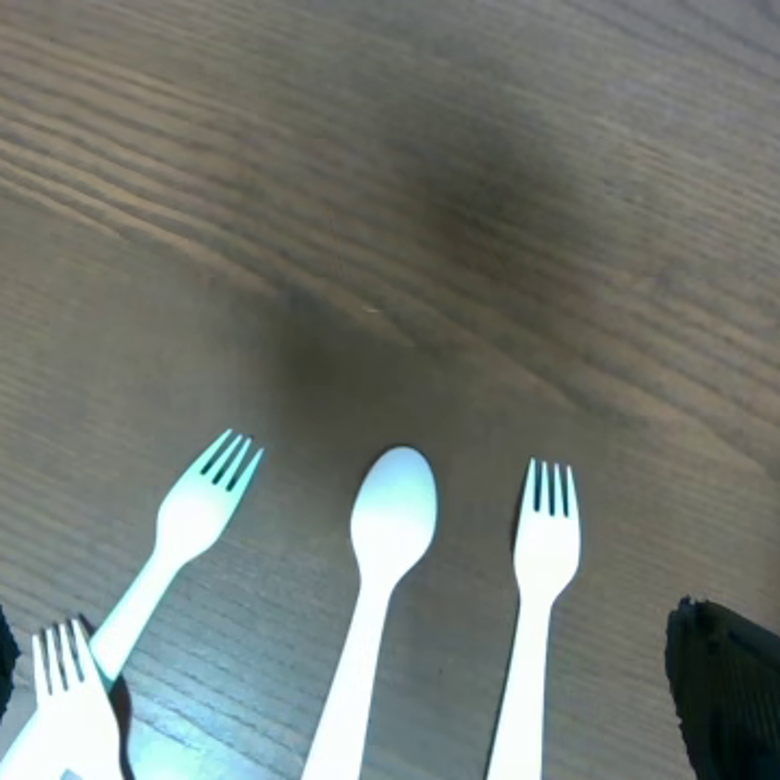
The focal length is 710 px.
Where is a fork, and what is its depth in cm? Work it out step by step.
Location: (200, 501)
Edge pixels: (95, 652), (248, 437)
Apparent size = √((248 - 95)² + (652 - 437)²) = 264 px
Real size ≈ 10.2 cm
Depth = focal length × real size / apparent size = 710 × 10.2 / 264 = 27.4 cm
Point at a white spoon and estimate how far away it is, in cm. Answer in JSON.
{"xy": [397, 499], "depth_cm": 28.3}
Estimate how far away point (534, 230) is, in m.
0.321
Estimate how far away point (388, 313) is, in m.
0.309
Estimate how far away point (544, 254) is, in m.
0.319
